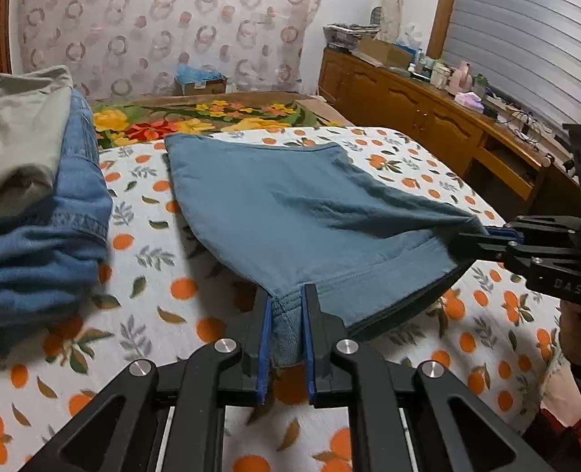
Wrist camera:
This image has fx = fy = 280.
Please report the distance between the lens and pixel (143, 136). Round it.
Answer: I'd say 89cm.
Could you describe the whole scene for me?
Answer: A grey-blue piece of cloth is spread out on a white surface patterned with orange flowers and leaves, with black gripper parts reaching in at the bottom and right. Folded clothes, including what looks like denim, are piled on the left. Behind are a patterned curtain, window blinds and a wooden piece of furniture cluttered with small items.
Need depth of pixel (231, 435) from the camera. Round it.
Answer: Pixel (231, 435) sits about 13cm away.
Depth ordering question: pixel (274, 8) in front of the spot at pixel (430, 120) relative to the camera? Answer yes or no.
Answer: No
Which one is farther, camera-wise: pixel (297, 136) or pixel (313, 6)?
Answer: Looks like pixel (313, 6).
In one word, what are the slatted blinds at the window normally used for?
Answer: Shading
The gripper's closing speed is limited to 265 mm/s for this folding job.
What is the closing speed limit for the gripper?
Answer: 265 mm/s
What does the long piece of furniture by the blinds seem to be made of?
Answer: Brown wood
